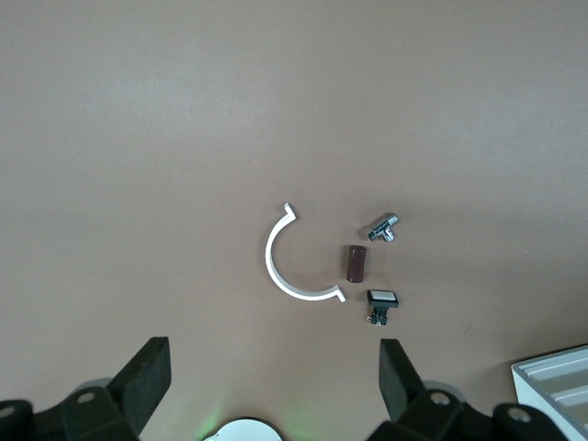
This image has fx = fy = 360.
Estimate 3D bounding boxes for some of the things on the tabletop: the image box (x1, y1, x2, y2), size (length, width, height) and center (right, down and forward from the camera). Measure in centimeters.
white curved plastic part: [266, 203, 345, 302]; [19.2, 9.3, 1.9]; [0.2, 7.6, 62.7] cm

